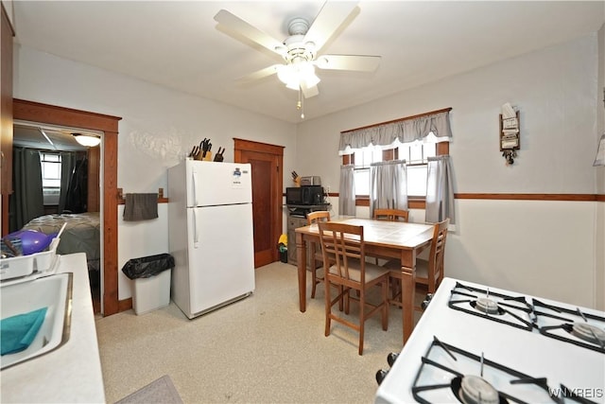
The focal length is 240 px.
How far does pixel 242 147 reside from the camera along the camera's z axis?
363cm

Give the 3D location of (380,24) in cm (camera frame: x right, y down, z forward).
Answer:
(60, -137, 183)

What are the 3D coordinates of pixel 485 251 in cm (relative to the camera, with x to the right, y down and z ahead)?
(194, 52, 252)

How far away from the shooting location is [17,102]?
2.03 meters

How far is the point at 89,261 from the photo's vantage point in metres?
2.91

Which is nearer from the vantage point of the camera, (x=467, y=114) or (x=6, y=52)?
(x=6, y=52)

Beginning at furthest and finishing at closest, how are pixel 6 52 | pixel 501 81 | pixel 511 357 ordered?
pixel 501 81
pixel 6 52
pixel 511 357

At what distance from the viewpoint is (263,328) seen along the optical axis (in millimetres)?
2223

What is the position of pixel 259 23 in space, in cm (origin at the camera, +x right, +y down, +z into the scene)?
(-33, -136, 181)

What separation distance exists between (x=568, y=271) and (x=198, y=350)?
3.29 meters

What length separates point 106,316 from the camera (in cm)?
247

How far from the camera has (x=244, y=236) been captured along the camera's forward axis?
2.82m

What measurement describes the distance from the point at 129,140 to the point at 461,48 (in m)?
3.46

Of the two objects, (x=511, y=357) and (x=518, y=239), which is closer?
(x=511, y=357)

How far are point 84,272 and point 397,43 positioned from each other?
280cm

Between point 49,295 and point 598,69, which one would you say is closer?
point 49,295

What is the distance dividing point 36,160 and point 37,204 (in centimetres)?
95

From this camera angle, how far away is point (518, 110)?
7.62ft

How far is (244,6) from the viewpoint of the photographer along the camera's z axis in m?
1.65

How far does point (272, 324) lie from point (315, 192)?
2.02m

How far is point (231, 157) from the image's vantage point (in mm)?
3521

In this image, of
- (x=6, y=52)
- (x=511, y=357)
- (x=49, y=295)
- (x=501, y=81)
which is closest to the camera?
(x=511, y=357)

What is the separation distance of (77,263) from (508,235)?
358 cm
